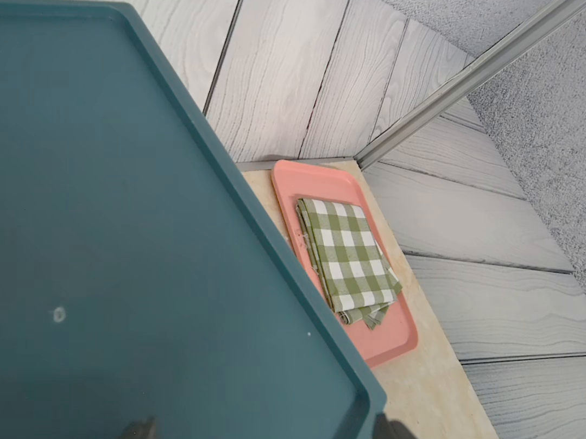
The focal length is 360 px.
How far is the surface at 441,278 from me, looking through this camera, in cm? 73.5 centimetres
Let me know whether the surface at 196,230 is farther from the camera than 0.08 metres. yes
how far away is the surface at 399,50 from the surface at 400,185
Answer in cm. 29.5 centimetres
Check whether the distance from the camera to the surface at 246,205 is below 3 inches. no
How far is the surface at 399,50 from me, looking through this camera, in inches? 20.0 inches
